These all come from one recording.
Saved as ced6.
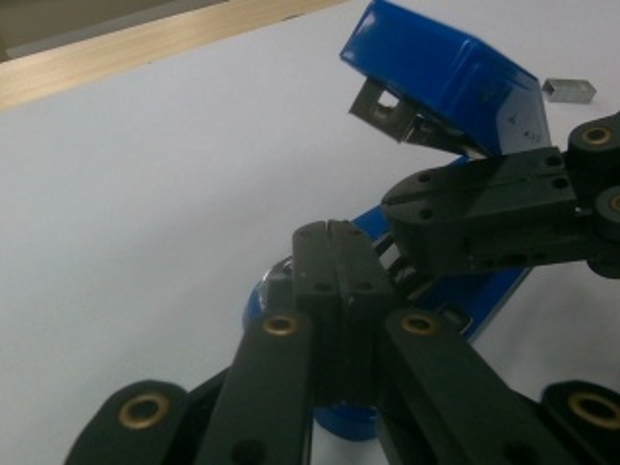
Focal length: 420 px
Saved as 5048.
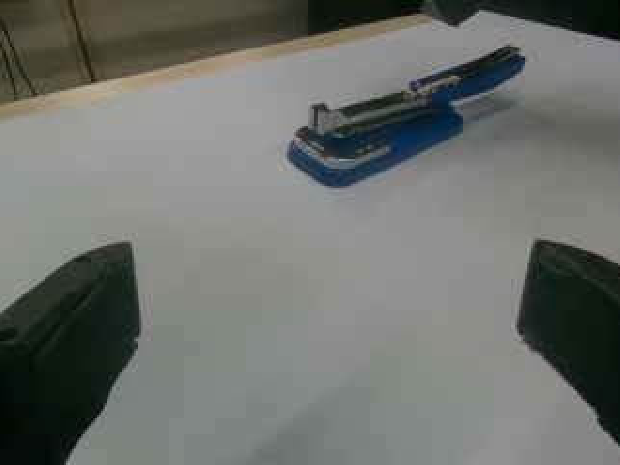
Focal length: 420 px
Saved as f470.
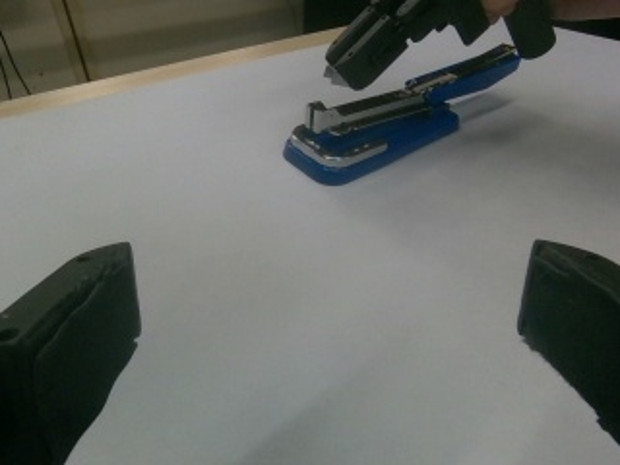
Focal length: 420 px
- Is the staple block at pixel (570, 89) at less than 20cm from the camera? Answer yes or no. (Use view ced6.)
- No
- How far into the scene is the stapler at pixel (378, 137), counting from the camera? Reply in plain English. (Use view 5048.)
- The camera is 28.1cm from the stapler at pixel (378, 137).
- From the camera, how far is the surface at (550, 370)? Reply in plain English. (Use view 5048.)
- Roughly 17.4cm from the viewpoint.
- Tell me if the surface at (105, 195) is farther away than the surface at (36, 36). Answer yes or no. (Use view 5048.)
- No
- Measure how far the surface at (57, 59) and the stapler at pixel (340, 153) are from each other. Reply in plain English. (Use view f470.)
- approx 133.1cm
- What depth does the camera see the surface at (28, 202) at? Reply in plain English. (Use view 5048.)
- I'd say 24.3cm.
